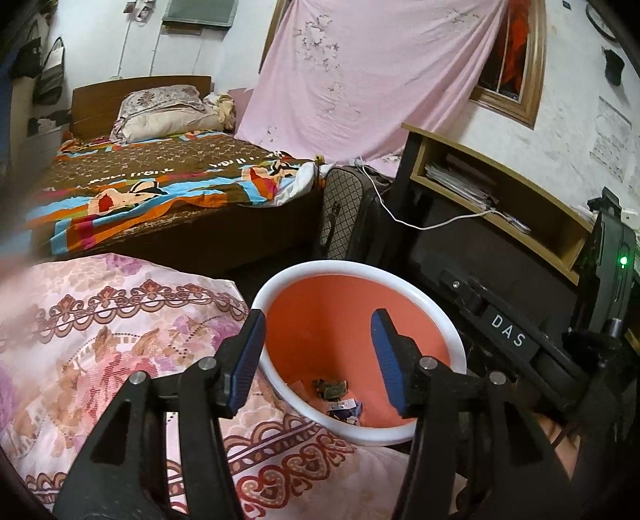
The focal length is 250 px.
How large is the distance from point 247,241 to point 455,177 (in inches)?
25.06

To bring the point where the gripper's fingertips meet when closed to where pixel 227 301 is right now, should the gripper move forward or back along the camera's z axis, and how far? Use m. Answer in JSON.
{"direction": "forward", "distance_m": 0.116}

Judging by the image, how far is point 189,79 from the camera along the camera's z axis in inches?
65.42

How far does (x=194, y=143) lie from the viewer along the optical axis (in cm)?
127.5

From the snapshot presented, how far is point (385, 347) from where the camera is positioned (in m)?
0.092

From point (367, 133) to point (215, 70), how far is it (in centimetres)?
197.2

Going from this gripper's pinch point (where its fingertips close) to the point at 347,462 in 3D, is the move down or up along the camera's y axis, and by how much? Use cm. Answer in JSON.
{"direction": "down", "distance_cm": 9.8}

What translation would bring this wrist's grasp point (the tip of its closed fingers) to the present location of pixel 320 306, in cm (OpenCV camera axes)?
(0.8, 4.5, 24.9)

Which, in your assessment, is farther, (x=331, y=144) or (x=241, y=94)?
(x=241, y=94)

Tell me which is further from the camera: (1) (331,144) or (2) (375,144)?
(1) (331,144)

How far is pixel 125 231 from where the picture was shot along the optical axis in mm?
444

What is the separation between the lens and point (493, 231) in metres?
0.520

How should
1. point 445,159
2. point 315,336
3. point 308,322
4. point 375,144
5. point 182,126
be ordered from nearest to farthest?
point 308,322 < point 315,336 < point 445,159 < point 375,144 < point 182,126

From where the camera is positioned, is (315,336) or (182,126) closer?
(315,336)

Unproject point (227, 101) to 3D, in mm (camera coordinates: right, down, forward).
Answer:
(-753, -1313, 1703)

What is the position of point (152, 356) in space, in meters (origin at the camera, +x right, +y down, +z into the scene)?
(-0.123, 0.076, 0.144)

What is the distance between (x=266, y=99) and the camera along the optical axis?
4.582 ft

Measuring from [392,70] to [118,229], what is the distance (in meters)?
1.193

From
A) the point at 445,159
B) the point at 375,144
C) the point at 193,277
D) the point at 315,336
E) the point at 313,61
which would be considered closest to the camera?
the point at 193,277

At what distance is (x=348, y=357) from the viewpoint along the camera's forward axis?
449mm

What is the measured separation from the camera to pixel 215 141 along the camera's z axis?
1.368 meters

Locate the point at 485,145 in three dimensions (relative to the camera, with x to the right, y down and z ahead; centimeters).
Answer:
(64.7, -41.7, 70.6)

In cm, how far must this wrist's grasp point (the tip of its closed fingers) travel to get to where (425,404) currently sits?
8.0

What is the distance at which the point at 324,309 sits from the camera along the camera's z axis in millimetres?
387

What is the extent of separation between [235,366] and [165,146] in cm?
156.2

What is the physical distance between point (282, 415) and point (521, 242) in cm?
64.7

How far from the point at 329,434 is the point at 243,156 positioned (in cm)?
120.2
